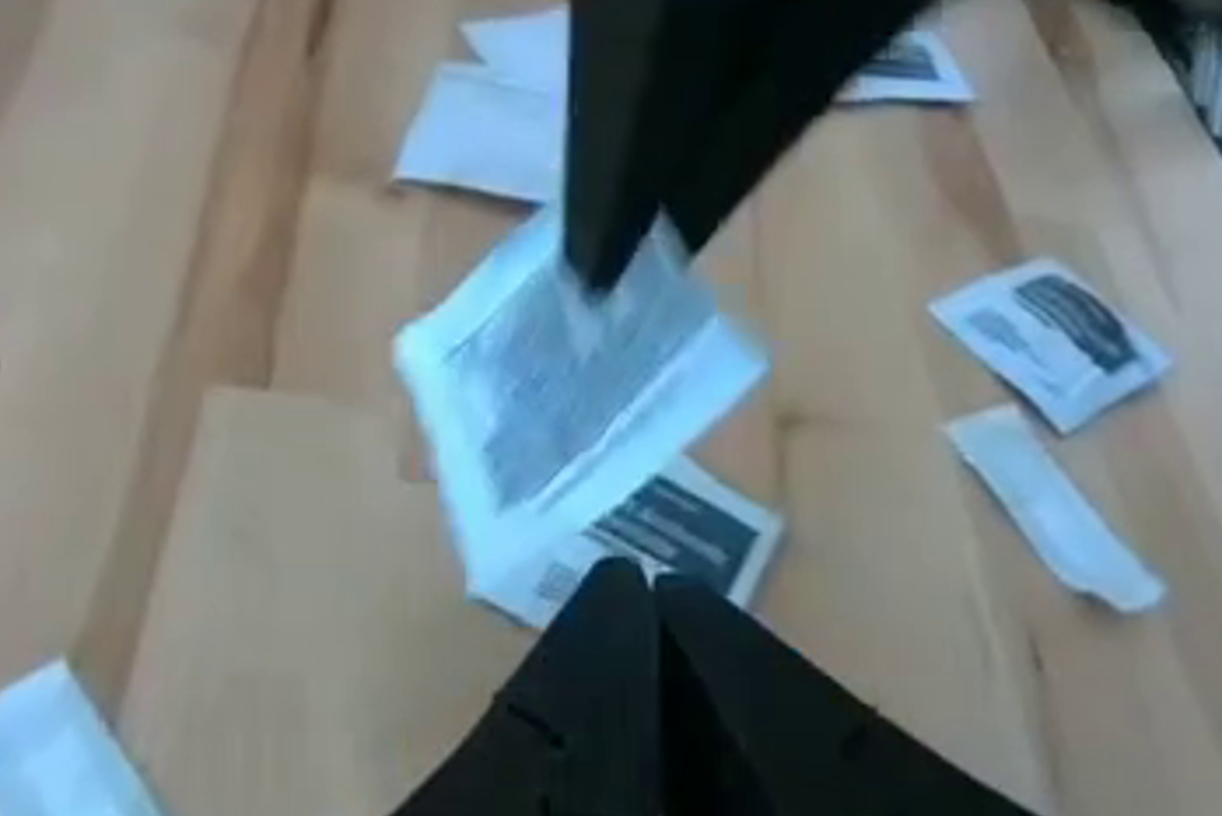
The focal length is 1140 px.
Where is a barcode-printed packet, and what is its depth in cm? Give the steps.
Pixel: (1027, 316)
Edge pixels: (987, 277), (1119, 398)
Size in pixels = √((1119 - 987)² + (398 - 277)²) = 179 px
True size ≈ 4.9 cm
Distance = focal length × true size / size in pixels = 1140 × 4.9 / 179 = 31.2 cm
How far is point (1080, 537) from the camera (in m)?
0.27
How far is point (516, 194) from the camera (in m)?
0.31
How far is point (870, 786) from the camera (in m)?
0.07
